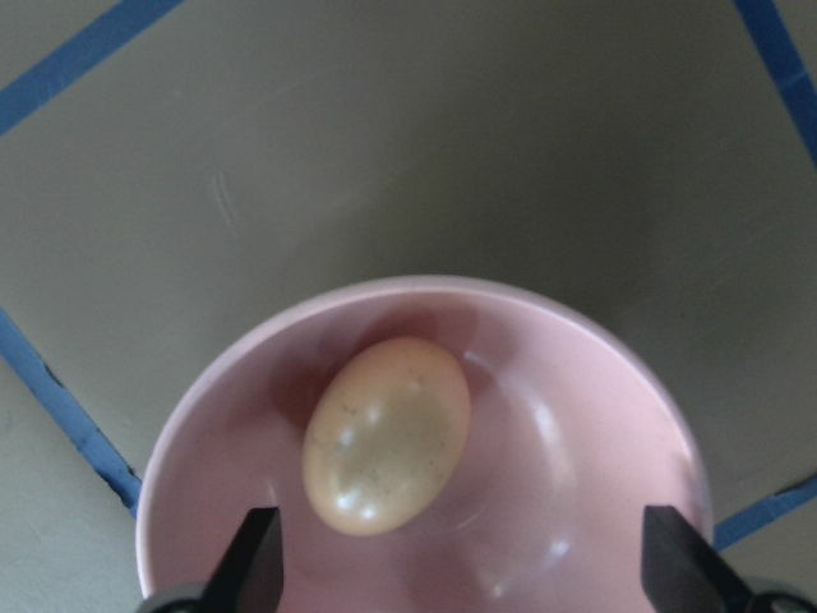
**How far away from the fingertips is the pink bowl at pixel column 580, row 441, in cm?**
approx. 4.2 centimeters

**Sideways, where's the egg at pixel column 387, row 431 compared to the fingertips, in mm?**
left by 19 millimeters

